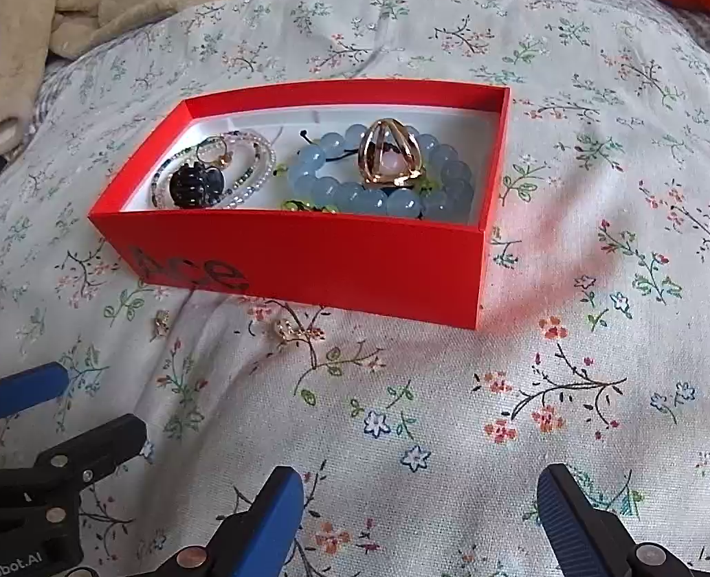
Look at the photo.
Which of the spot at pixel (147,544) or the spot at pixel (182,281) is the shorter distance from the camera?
the spot at pixel (147,544)

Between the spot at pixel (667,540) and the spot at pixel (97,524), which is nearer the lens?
the spot at pixel (667,540)

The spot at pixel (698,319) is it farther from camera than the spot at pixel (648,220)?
nope

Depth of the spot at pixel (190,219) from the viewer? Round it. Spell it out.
fifteen centimetres

